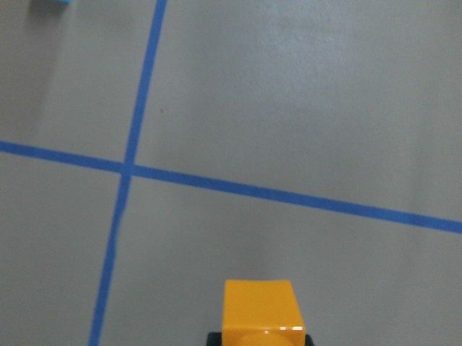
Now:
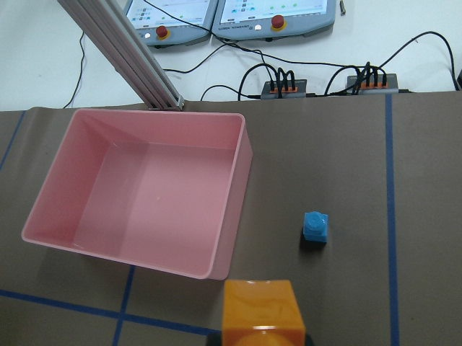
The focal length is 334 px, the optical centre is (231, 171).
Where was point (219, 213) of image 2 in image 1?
out of view
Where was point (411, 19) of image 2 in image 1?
out of view
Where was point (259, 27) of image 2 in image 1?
out of view
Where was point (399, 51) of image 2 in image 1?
out of view
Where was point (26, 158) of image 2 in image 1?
out of view
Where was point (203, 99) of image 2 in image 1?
out of view
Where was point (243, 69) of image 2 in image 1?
out of view
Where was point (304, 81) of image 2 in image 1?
out of view
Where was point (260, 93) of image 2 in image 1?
out of view
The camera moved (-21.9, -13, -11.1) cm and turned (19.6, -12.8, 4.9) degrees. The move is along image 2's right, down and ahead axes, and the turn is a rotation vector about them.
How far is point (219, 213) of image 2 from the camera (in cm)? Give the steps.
Match in image 1: out of view, so can't triangulate
Depth: about 54.9 cm
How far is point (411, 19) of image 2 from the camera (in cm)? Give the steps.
Match in image 1: out of view, so can't triangulate
Depth: about 72.6 cm
